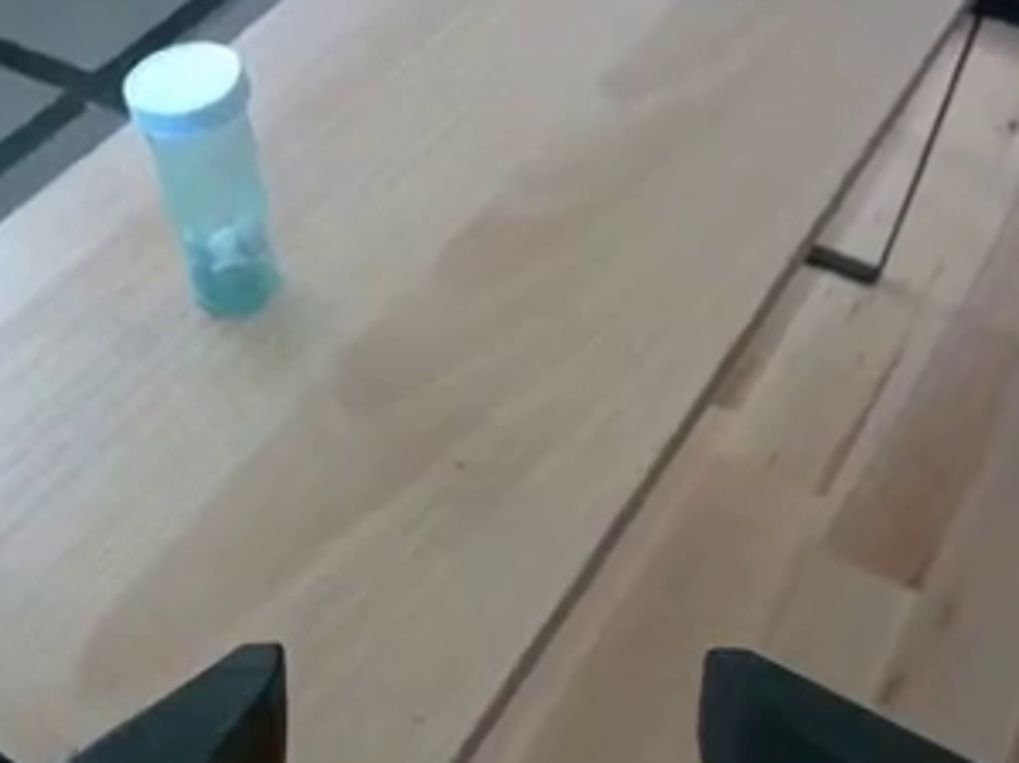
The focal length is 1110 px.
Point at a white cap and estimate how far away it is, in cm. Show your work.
Position in the image: (189, 76)
Endpoints: (135, 114), (241, 61)
Size in the image = √((241 - 135)² + (114 - 61)²) = 119 px
Actual size ≈ 2.6 cm
Distance = focal length × actual size / size in the image = 1110 × 2.6 / 119 = 24.3 cm
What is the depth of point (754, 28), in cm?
34.4
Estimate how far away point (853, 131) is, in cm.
31.2
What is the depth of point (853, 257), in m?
0.494
